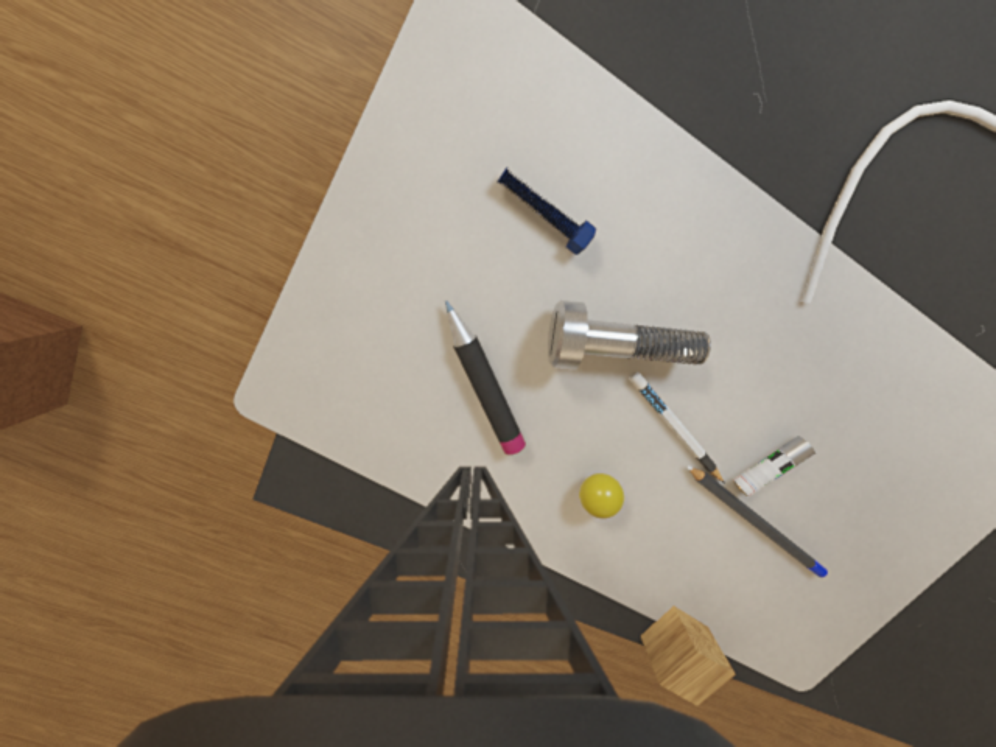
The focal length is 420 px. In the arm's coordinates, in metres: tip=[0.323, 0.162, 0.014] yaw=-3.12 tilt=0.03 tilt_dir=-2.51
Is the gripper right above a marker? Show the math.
Marker: at (484, 385)
Where the gripper would land: (479, 385)
Gap right in the image ≈ 0.003 m
Gap up in the image ≈ 0.001 m
Image right, in the arm's axes = (cos(yaw), sin(yaw)) = (cos(-3.12), sin(-3.12)) = (-1.000, -0.022)
Image up, in the arm's axes = (-sin(yaw), cos(yaw)) = (0.022, -1.000)
Move = gap right × image right + gap up × image up = 0.003 × (-1.000, -0.022) + 0.001 × (0.022, -1.000) = (-0.003, -0.001) m
New position = tip + move = (0.323, 0.162) + (-0.003, -0.001) = (0.320, 0.161) m
Distance to move = √((-0.003)² + (-0.001)²) = 0.003 m
Lined up (within 0.02 m)? 0.003 < 0.02, so yes
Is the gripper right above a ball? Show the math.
Ball: at (601, 495)
Where the gripper would land: (479, 385)
Gap right in the image ≈ 0.075 m
Gap up in the image ≈ -0.069 m
Image right, in the arm's axes = (cos(yaw), sin(yaw)) = (cos(-3.12), sin(-3.12)) = (-1.000, -0.022)
Image up, in the arm's axes = (-sin(yaw), cos(yaw)) = (0.022, -1.000)
Move = gap right × image right + gap up × image up = 0.075 × (-1.000, -0.022) + (-0.069) × (0.022, -1.000) = (-0.077, 0.067) m
New position = tip + move = (0.323, 0.162) + (-0.077, 0.067) = (0.246, 0.229) m
Distance to move = √((-0.077)² + 0.067²) = 0.102 m
Lined up (within 0.02 m)? 0.102 ≥ 0.02, so no
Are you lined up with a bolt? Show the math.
Bolt: at (618, 340)
Where the gripper would land: (479, 385)
Gap right in the image ≈ 0.077 m
Gap up in the image ≈ 0.030 m
Image right, in the arm's axes = (cos(yaw), sin(yaw)) = (cos(-3.12), sin(-3.12)) = (-1.000, -0.022)
Image up, in the arm's axes = (-sin(yaw), cos(yaw)) = (0.022, -1.000)
Move = gap right × image right + gap up × image up = 0.077 × (-1.000, -0.022) + 0.030 × (0.022, -1.000) = (-0.076, -0.032) m
New position = tip + move = (0.323, 0.162) + (-0.076, -0.032) = (0.247, 0.130) m
Distance to move = √((-0.076)² + (-0.032)²) = 0.082 m
Lined up (within 0.02 m)? 0.082 ≥ 0.02, so no
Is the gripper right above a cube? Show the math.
Cube: at (687, 655)
Where the gripper would land: (479, 385)
Gap right in the image ≈ 0.141 m
Gap up in the image ≈ -0.192 m
Image right, in the arm's axes = (cos(yaw), sin(yaw)) = (cos(-3.12), sin(-3.12)) = (-1.000, -0.022)
Image up, in the arm's axes = (-sin(yaw), cos(yaw)) = (0.022, -1.000)
Move = gap right × image right + gap up × image up = 0.141 × (-1.000, -0.022) + (-0.192) × (0.022, -1.000) = (-0.145, 0.189) m
New position = tip + move = (0.323, 0.162) + (-0.145, 0.189) = (0.178, 0.351) m
Distance to move = √((-0.145)² + 0.189²) = 0.238 m
Lined up (within 0.02 m)? 0.238 ≥ 0.02, so no
